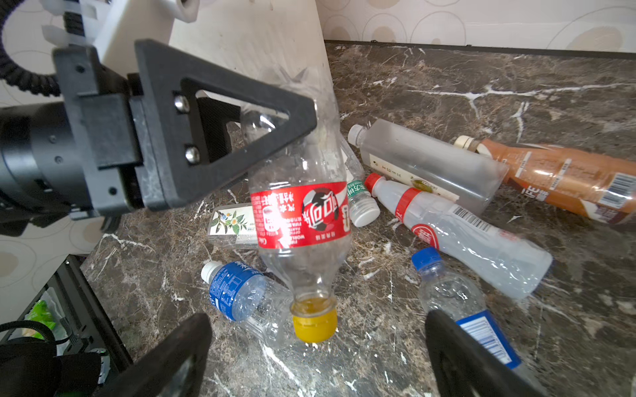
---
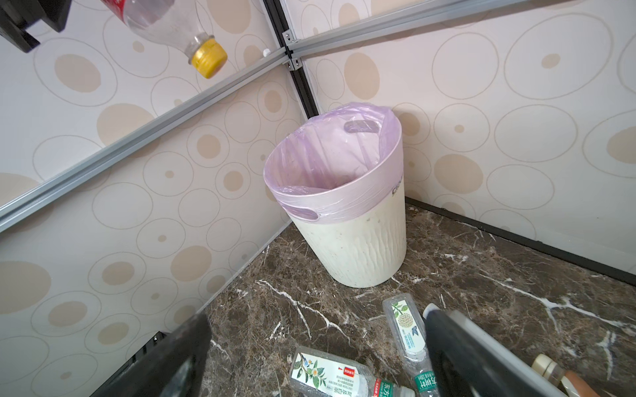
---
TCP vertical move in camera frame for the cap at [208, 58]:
up
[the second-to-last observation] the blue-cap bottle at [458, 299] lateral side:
right
